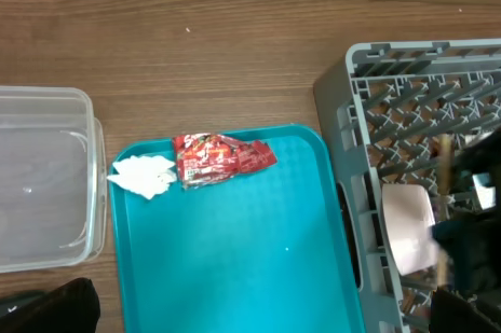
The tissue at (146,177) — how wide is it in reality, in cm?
Approximately 5.0 cm.
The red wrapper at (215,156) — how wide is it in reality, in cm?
Approximately 6.0 cm.
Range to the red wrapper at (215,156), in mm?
Approximately 472 mm.
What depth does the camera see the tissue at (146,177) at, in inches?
Approximately 17.7 in.
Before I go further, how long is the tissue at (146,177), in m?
Approximately 0.084 m.
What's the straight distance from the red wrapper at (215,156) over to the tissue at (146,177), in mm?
Approximately 93 mm.
